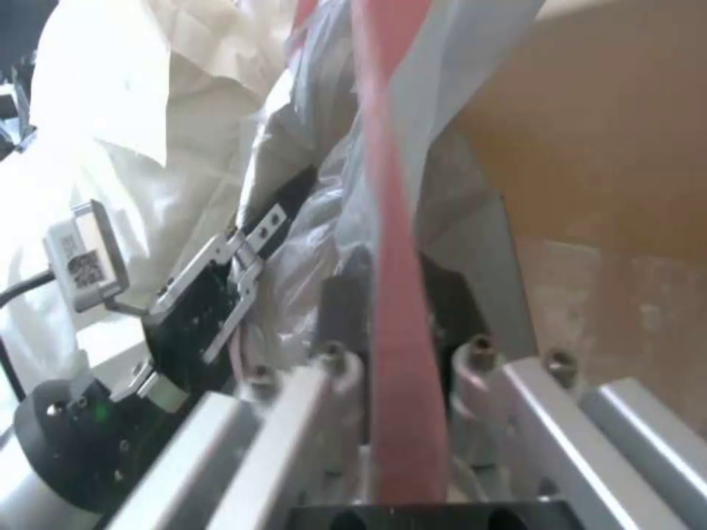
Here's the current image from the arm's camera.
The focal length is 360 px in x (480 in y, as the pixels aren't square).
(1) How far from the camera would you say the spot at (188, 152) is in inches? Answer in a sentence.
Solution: Its depth is about 18.6 inches.
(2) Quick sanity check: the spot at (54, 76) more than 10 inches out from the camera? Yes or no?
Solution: yes
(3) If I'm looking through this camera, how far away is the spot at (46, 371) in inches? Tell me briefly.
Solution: 16.1 inches.
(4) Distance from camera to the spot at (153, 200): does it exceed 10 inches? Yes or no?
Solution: yes
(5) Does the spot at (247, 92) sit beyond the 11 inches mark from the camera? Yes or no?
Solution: yes
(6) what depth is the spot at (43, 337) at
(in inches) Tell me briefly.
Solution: Around 16.0 inches.
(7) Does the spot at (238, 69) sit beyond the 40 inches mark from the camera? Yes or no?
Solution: no
